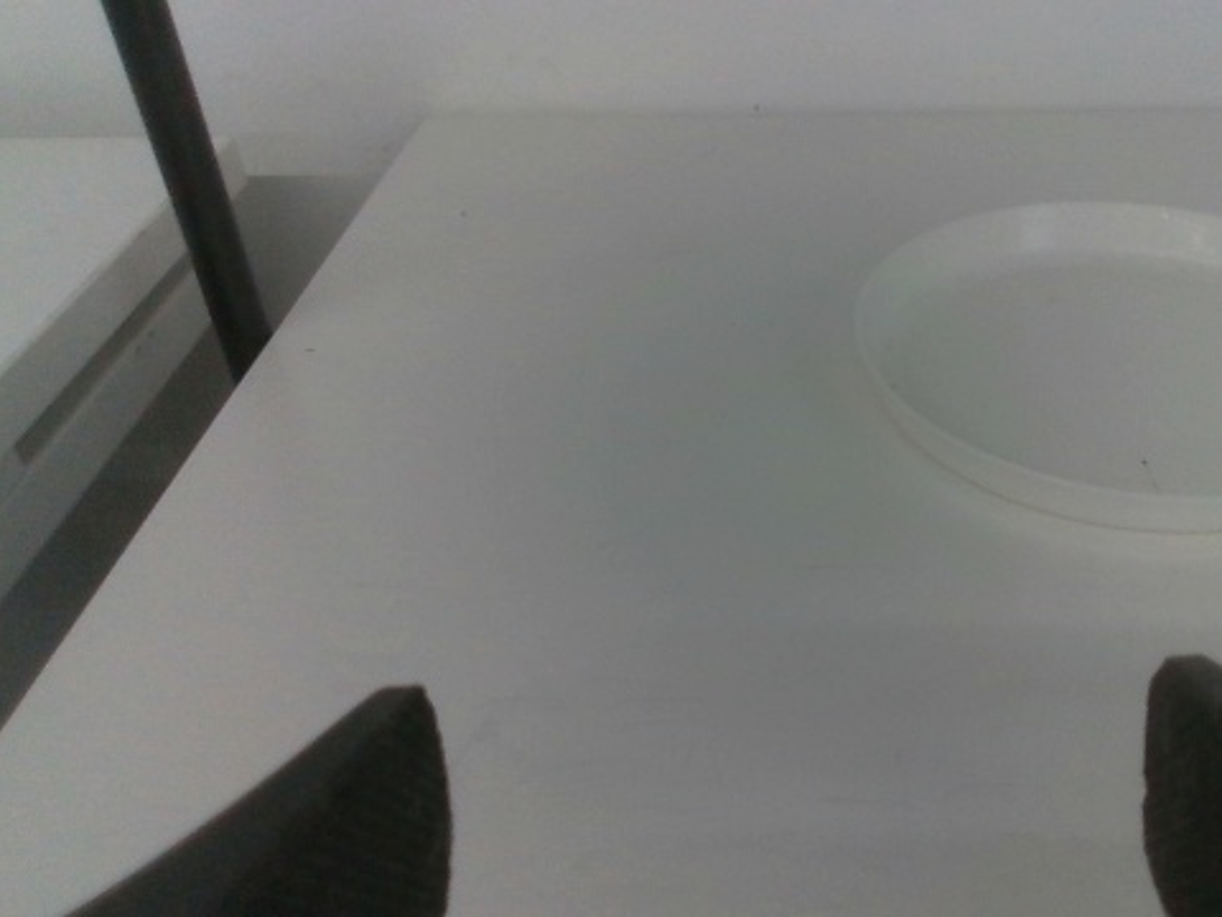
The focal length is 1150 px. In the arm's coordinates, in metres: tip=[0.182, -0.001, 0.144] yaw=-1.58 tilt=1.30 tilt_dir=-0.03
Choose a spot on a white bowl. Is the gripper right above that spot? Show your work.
White bowl: at (1146, 362)
Spot straight below the gripper: below the picture
Error right in the picture ≈ 0.134 m
Error up in the picture ≈ 0.261 m
Picture right, in the arm's axes = (cos(yaw), sin(yaw)) = (cos(-1.58), sin(-1.58)) = (-0.009, -1.000)
Picture up, in the arm's axes = (-sin(yaw), cos(yaw)) = (1.000, -0.009)
Move = error right · picture right + error up · picture up = 0.134 · (-0.009, -1.000) + 0.261 · (1.000, -0.009) = (0.260, -0.136) m
Goal = tip + move = (0.182, -0.001) + (0.260, -0.136) = (0.442, -0.137) m
Length of the move = √(0.260² + (-0.136)²) = 0.293 m
Lined up (within 0.02 m)? 0.293 ≥ 0.02, so no
